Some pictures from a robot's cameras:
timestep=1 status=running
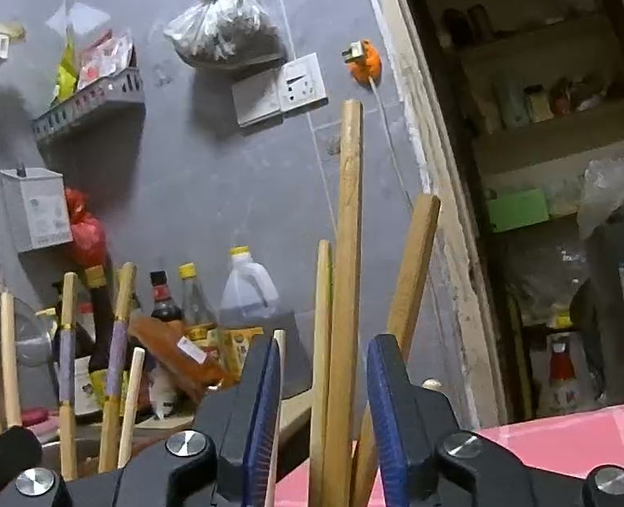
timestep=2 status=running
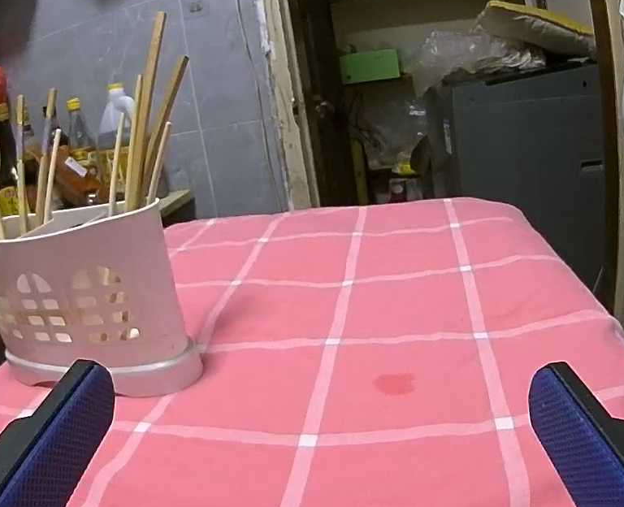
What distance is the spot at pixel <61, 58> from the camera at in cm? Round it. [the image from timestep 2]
The spot at pixel <61, 58> lies at roughly 98 cm from the camera.
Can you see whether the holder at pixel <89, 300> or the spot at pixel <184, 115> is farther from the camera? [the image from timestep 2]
Depth comparison of the holder at pixel <89, 300> and the spot at pixel <184, 115>: the farther is the spot at pixel <184, 115>.
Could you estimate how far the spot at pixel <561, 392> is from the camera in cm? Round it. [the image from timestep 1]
Seen from the camera, the spot at pixel <561, 392> lies at a depth of 150 cm.
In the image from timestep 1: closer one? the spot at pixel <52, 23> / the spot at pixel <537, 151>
For the spot at pixel <52, 23> versus the spot at pixel <537, 151>, closer to the camera is the spot at pixel <52, 23>.
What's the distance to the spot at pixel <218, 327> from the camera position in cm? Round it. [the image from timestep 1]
The distance between the camera and the spot at pixel <218, 327> comes out to 84 cm.
